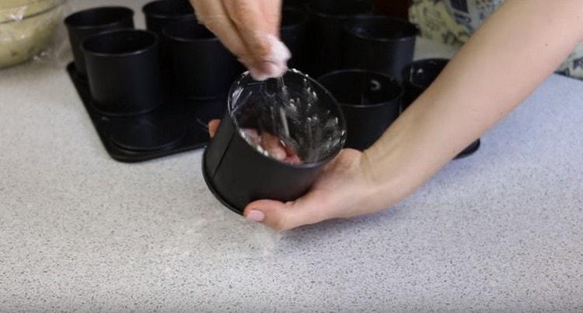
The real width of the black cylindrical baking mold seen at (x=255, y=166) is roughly 8 cm.
